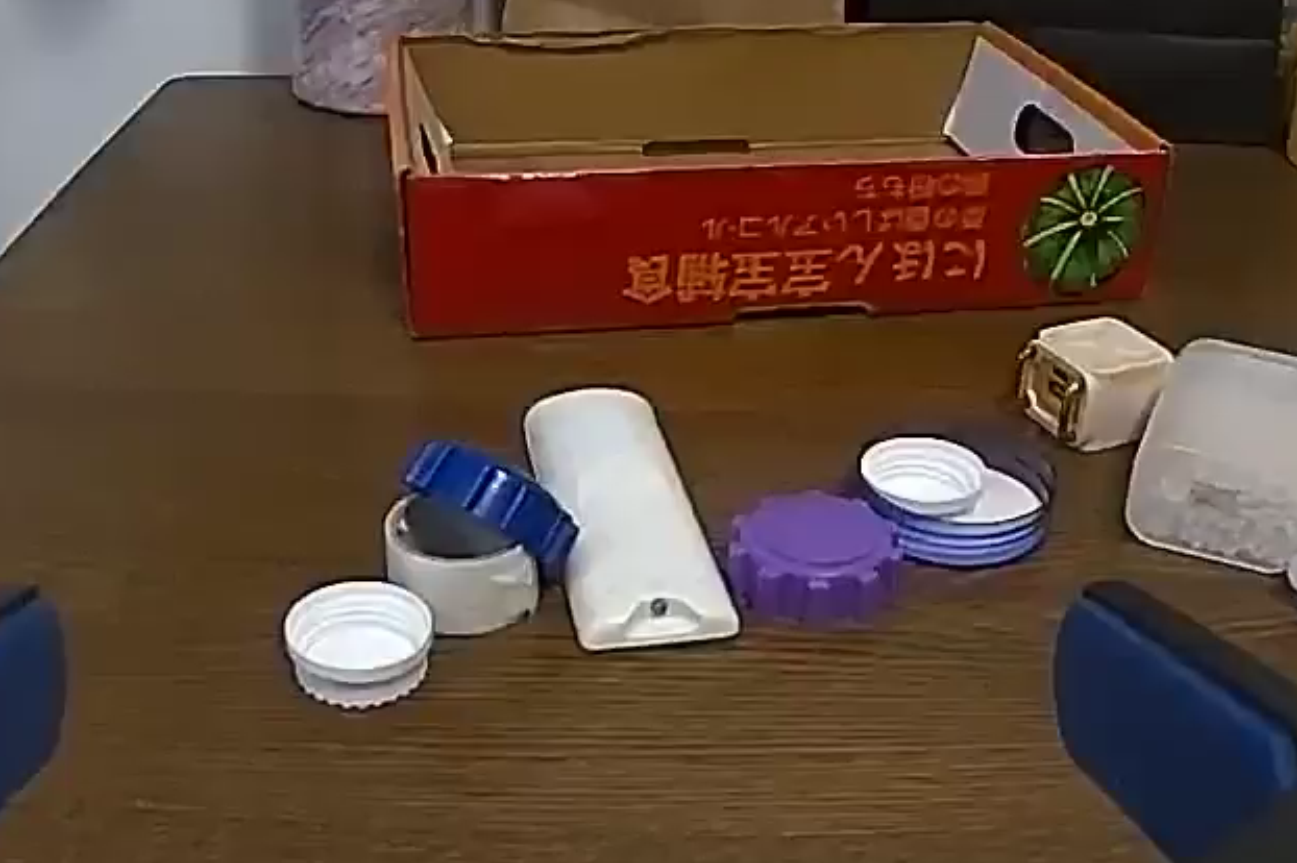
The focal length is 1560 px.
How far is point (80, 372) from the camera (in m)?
0.596
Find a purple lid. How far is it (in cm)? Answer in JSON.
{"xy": [799, 557], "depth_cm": 44.5}
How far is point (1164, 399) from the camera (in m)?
0.495
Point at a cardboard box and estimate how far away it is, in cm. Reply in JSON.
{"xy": [1018, 209], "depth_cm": 63.3}
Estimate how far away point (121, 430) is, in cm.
54.8
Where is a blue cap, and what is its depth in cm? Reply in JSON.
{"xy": [451, 474], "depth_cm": 44.3}
